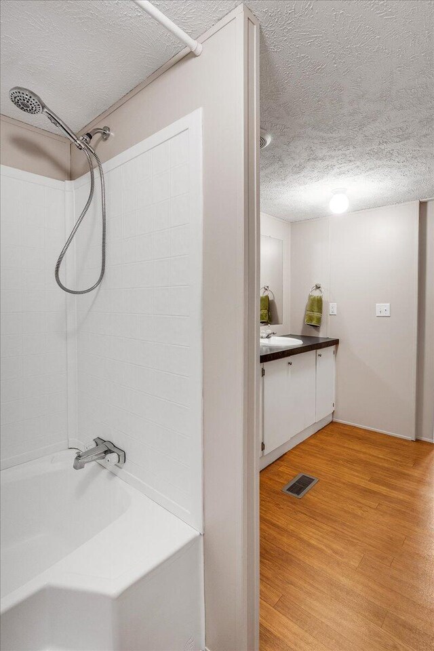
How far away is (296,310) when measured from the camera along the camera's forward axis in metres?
3.53

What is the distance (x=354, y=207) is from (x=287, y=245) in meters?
0.75

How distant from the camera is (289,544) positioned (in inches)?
65.2

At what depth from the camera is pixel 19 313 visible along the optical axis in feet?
4.81

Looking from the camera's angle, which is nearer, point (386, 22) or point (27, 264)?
point (386, 22)

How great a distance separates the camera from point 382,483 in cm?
221

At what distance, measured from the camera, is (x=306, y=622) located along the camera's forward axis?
49.2 inches

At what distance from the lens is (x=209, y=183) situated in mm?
1062

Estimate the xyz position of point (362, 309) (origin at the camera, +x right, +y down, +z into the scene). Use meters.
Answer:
(1.38, -0.15, 3.11)

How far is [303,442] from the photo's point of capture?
2.87 meters

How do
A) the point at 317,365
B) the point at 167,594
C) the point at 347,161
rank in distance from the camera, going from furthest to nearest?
1. the point at 317,365
2. the point at 347,161
3. the point at 167,594

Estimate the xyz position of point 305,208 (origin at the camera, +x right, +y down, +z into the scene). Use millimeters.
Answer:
(809, -1070, 2998)

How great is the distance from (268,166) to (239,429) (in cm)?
176

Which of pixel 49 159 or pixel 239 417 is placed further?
pixel 49 159

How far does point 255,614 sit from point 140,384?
864 millimetres

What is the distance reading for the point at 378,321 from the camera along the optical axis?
303 cm

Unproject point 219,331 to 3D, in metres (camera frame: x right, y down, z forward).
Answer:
(0.01, 0.02, 1.05)

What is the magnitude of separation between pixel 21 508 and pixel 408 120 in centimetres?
251

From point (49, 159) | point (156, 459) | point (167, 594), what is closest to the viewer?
point (167, 594)

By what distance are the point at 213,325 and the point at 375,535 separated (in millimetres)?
1528

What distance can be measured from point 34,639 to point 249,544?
2.10 ft

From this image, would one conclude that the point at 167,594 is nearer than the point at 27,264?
Yes

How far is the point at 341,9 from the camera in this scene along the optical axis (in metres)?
0.96
